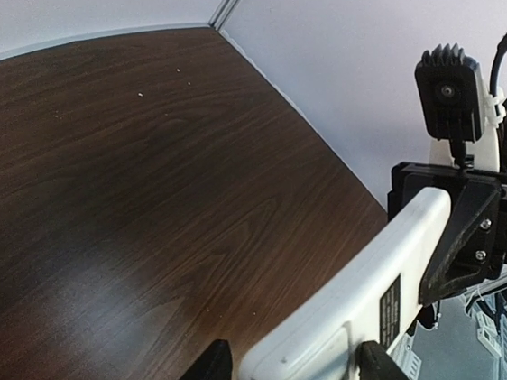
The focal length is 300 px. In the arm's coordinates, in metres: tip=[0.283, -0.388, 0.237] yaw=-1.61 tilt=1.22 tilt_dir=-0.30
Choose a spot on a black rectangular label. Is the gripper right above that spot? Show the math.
Black rectangular label: at (391, 299)
Where the gripper would land: (295, 355)
Error right in the image ≈ 0.025 m
Error up in the image ≈ 0.018 m
Image right, in the arm's axes = (cos(yaw), sin(yaw)) = (cos(-1.61), sin(-1.61)) = (-0.039, -0.999)
Image up, in the arm's axes = (-sin(yaw), cos(yaw)) = (0.999, -0.039)
Move = error right × image right + error up × image up = 0.025 × (-0.039, -0.999) + 0.018 × (0.999, -0.039) = (0.017, -0.026) m
New position = tip + move = (0.283, -0.388) + (0.017, -0.026) = (0.300, -0.414) m
Length of the move = √(0.017² + (-0.026)²) = 0.031 m
Lined up (within 0.02 m)? 0.031 ≥ 0.02, so no
